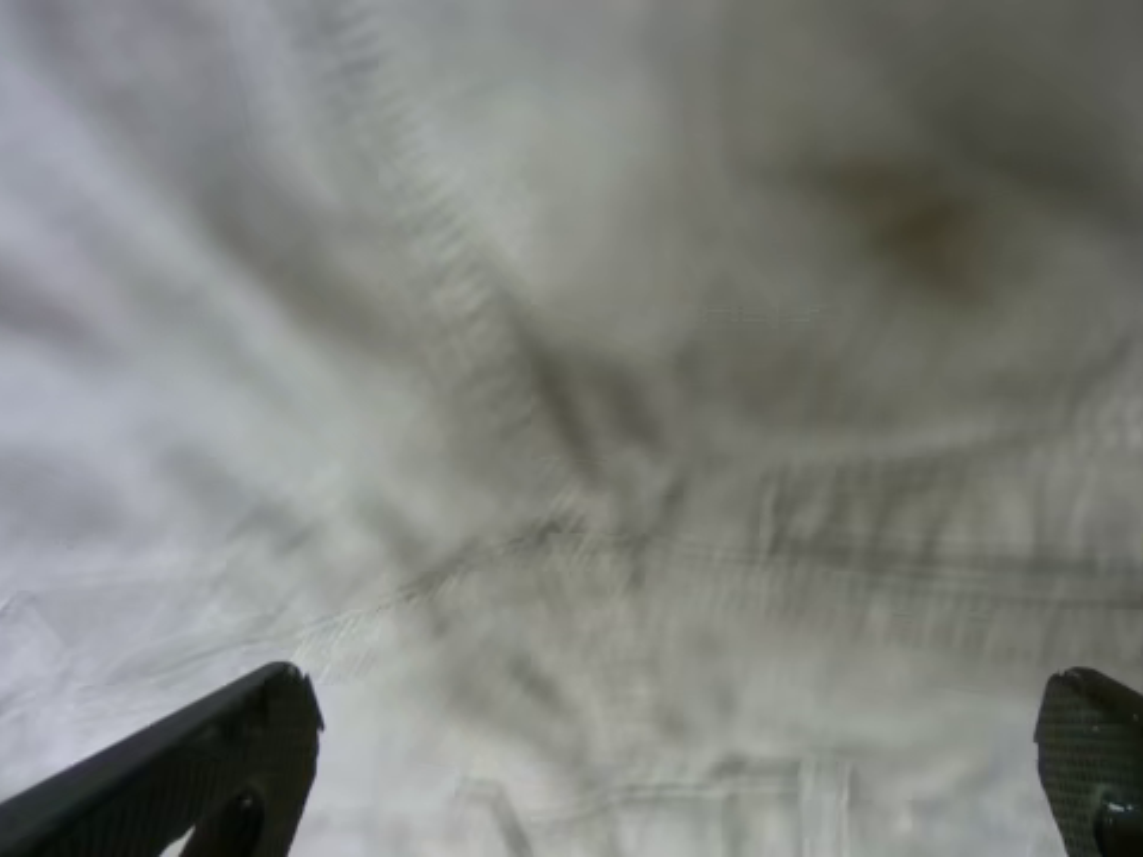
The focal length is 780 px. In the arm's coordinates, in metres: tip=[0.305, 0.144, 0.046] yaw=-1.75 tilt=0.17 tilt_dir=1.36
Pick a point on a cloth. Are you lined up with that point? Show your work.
Cloth: at (708, 377)
Spot straight below the gripper: (727, 490)
Gap right in the image ≈ -0.003 m
Gap up in the image ≈ 0.023 m
Image right, in the arm's axes = (cos(yaw), sin(yaw)) = (cos(-1.75), sin(-1.75)) = (-0.178, -0.984)
Image up, in the arm's axes = (-sin(yaw), cos(yaw)) = (0.984, -0.178)
Move = gap right × image right + gap up × image up = -0.003 × (-0.178, -0.984) + 0.023 × (0.984, -0.178) = (0.023, -0.001) m
Target = tip + move = (0.305, 0.144) + (0.023, -0.001) = (0.328, 0.143) m
Length of the move = √(0.023² + (-0.001)²) = 0.023 m
Lined up (within 0.02 m)? 0.023 ≥ 0.02, so no
